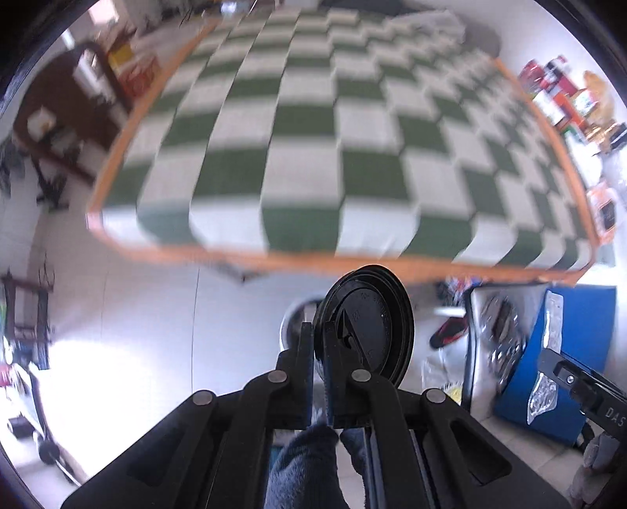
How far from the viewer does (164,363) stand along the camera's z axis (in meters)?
0.83

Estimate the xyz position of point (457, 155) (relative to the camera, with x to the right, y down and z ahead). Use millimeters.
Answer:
(180, -141, 241)

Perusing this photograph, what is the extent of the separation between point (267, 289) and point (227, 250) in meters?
0.68

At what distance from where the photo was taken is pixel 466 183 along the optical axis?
230 millimetres

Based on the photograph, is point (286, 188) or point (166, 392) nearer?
point (286, 188)

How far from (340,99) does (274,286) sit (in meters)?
0.77

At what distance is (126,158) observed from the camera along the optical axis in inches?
8.71

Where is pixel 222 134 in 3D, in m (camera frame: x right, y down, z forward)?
(-0.106, -0.152, 0.229)

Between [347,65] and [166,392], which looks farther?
[166,392]

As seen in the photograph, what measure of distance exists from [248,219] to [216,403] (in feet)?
0.60

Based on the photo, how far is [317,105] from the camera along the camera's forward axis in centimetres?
24.6

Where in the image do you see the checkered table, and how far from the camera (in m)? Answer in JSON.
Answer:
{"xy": [314, 156], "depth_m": 0.224}

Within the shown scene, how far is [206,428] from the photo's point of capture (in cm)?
5.1

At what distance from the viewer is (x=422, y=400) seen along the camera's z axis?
0.06 m

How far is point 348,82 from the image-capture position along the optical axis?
26.4 cm

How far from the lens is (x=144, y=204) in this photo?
205 mm

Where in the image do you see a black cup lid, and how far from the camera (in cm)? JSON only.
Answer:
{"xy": [368, 327], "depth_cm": 14.0}

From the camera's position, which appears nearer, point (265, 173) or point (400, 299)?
point (400, 299)

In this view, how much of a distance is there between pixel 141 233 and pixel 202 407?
263 millimetres
